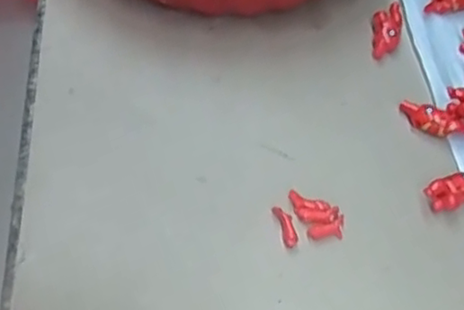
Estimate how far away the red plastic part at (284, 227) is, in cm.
35.0
